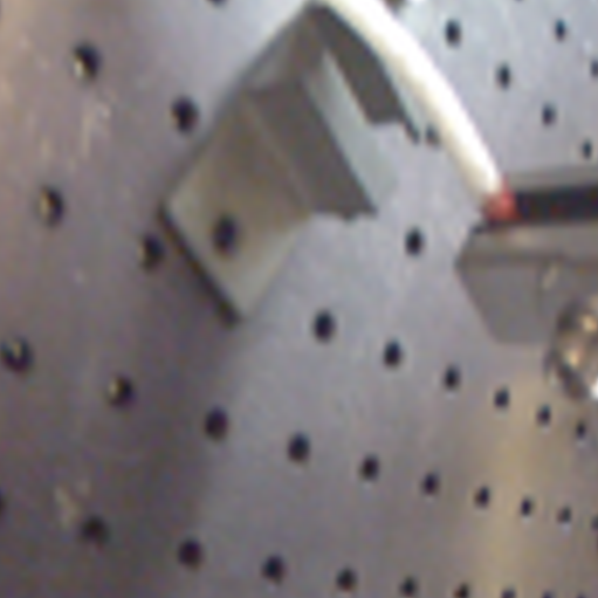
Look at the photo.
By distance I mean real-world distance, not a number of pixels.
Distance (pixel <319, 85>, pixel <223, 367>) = 5.7 cm
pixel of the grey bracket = <285, 161>
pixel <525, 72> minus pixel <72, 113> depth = 7.9 cm
